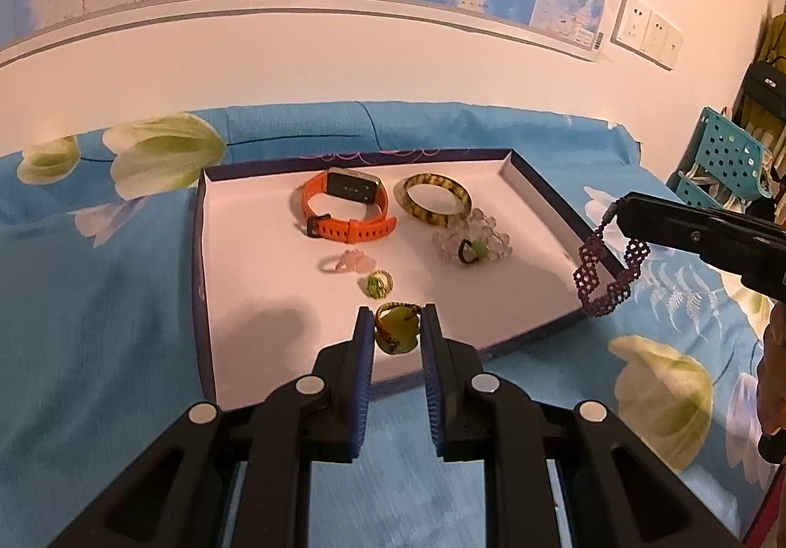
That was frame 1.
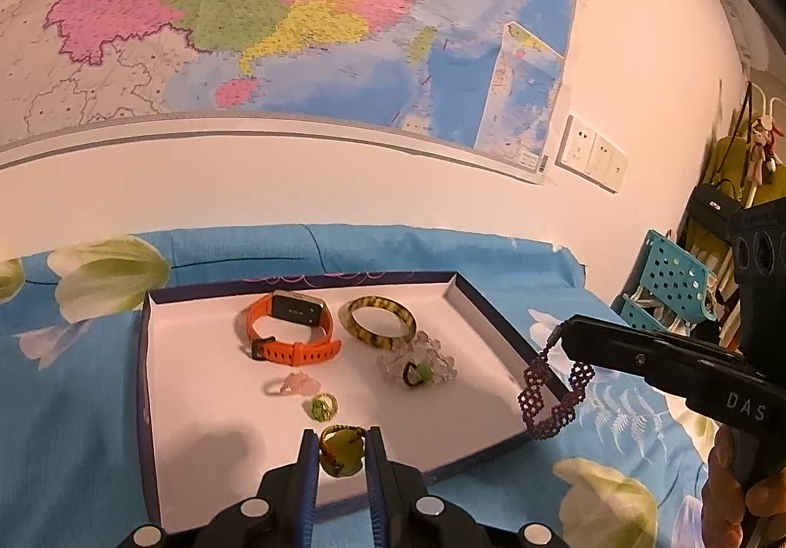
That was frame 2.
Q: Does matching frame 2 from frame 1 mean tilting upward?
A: yes
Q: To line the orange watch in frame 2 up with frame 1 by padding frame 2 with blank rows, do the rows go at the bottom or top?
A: bottom
